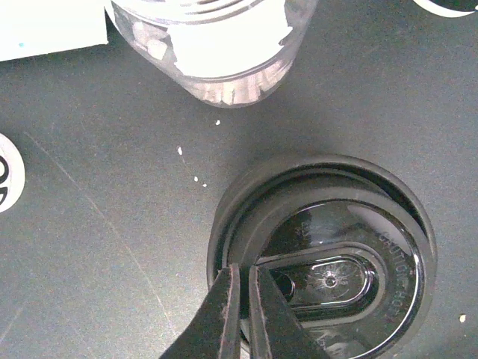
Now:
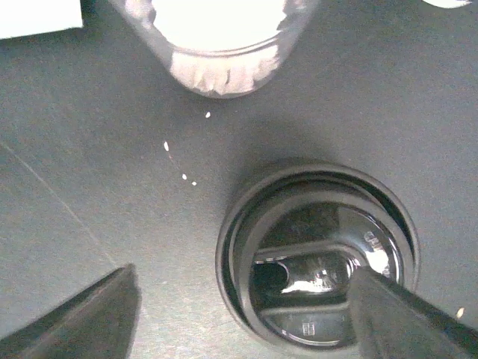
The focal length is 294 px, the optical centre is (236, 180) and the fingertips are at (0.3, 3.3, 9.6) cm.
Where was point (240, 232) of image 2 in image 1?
[236, 237]
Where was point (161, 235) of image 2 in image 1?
[175, 231]
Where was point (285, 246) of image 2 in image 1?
[288, 253]
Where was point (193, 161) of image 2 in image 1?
[204, 164]
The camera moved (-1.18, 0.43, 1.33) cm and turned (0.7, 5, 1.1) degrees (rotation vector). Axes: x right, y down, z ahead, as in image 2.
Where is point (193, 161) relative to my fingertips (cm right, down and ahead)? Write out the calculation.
Same point in image 1: (204, 164)
Lens distortion: small
Without the rotation = (204, 164) rotated by (-0.7, -5, -1.1) degrees = (177, 168)
Parallax in x = 177 - 193 = -16 px
Pixels from centre = 177 - 236 = -59 px
Depth = (focal length · move right - pixels from centre · move ahead) / parallax = (294 · (-1.18) - (-59) · 1.33) / (-16) = (-346.92 - (-78.47)) / (-16) = -268.45 / (-16) = 16.8 cm
Right of the camera = (x - centre x) · depth / focal length = (193 - 236) · 16.8 / 294 = -2.5 cm
Down from the camera = (y - centre y) · depth / focal length = (161 - 180) · 16.8 / 294 = -1.1 cm
Offset = (right, down, depth) - fingertips = (-2.5, -1.1, 16.8) - (0.3, 3.3, 9.6) = (-2.8, -4.4, 7.2) cm
Between the fingers? no
